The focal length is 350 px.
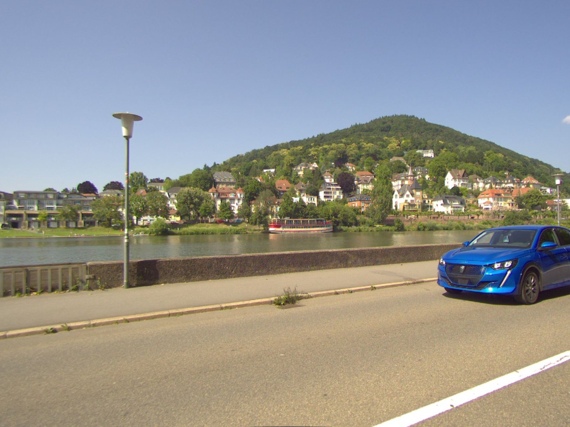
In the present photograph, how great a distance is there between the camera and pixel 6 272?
294 inches

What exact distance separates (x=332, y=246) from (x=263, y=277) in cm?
313

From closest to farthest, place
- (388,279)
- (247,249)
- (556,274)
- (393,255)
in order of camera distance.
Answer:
(556,274), (388,279), (247,249), (393,255)

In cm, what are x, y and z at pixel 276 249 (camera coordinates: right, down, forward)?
(-23, 104, 1045)

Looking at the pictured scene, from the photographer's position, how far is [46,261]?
792 cm

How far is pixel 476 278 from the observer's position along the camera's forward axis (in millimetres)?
8028

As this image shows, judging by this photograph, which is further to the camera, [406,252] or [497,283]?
[406,252]

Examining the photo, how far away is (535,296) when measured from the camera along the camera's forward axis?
6.42m

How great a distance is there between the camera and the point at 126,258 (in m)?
8.36

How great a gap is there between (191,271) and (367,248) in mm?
6118

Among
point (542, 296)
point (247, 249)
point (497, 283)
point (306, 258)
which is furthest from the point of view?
point (306, 258)

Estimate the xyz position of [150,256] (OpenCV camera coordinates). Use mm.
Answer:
(-3332, 1017, 8781)

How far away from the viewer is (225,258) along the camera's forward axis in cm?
962

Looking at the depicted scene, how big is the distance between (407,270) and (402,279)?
3.89 feet

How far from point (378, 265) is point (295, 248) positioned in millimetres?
2731

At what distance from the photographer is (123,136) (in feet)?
27.4

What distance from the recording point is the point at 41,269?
7783mm

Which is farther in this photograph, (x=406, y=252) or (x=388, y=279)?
(x=406, y=252)

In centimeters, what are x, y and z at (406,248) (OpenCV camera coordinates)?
(461, 130, 1317)

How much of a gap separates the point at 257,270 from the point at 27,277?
5337 mm

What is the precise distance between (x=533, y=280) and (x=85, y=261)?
373 inches

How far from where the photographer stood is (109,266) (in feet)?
27.0
